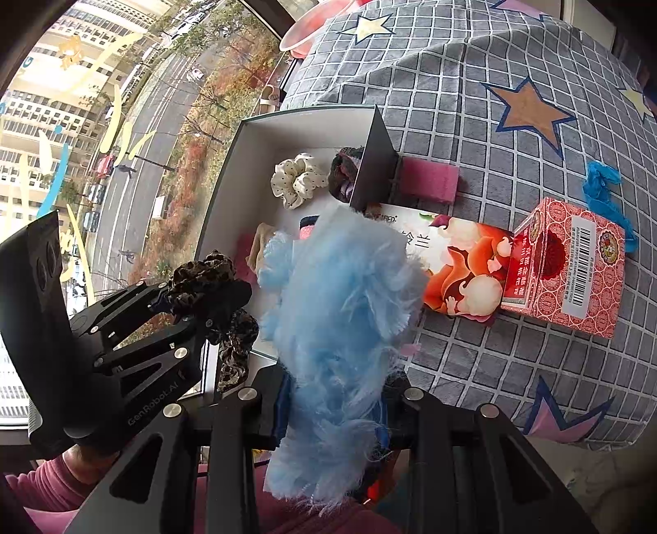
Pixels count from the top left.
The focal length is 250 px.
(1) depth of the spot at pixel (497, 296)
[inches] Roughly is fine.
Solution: About 8 inches.
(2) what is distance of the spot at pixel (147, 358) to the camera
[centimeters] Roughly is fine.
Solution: It's about 10 centimeters away.
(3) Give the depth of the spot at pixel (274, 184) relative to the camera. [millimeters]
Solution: 330 millimeters, roughly.
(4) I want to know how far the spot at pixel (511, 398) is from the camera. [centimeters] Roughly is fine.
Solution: Around 22 centimeters.
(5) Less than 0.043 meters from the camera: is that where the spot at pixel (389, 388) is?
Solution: no
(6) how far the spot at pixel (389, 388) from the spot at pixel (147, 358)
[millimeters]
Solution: 117 millimeters
